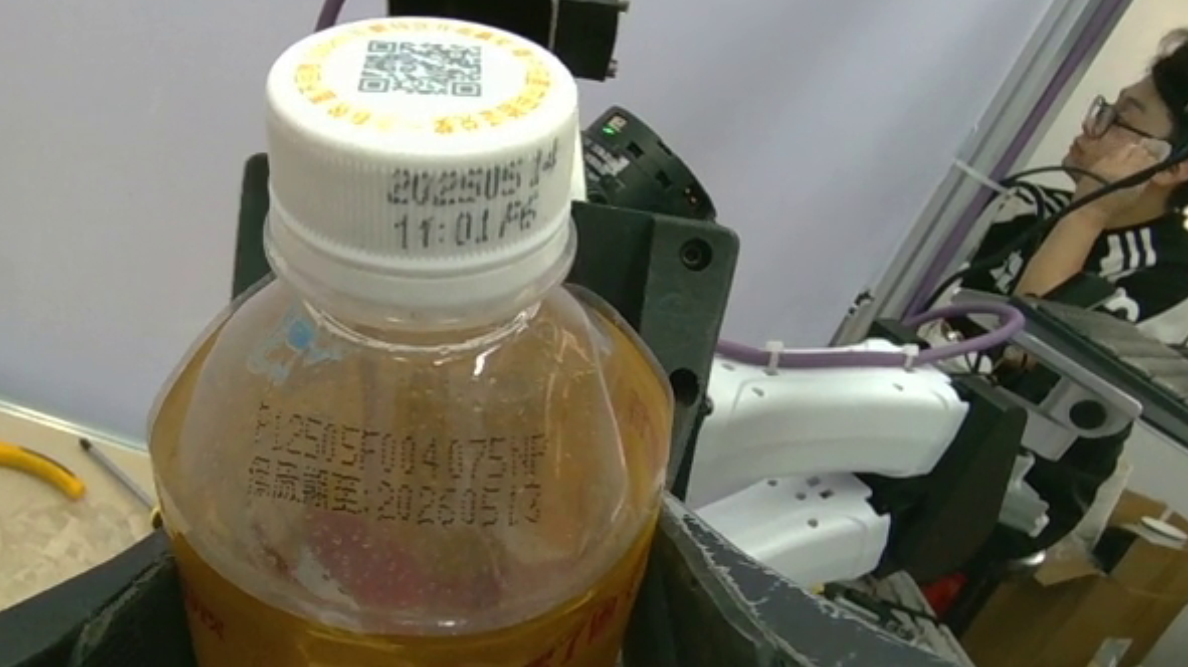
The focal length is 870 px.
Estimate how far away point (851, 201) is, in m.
0.64
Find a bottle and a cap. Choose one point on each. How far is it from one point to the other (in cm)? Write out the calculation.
Bottle: at (413, 418), depth: about 8.8 cm
Cap: at (423, 117), depth: about 7.6 cm
Gap across the image: about 2.7 cm
Depth gap = 8.8 - 7.6 = 1.2 cm
Total distance = sqrt(gap across the image^2 + depth gap^2) = sqrt(2.7^2 + 1.2^2) = 3.0 cm
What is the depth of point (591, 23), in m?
0.22
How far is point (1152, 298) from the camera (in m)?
1.23
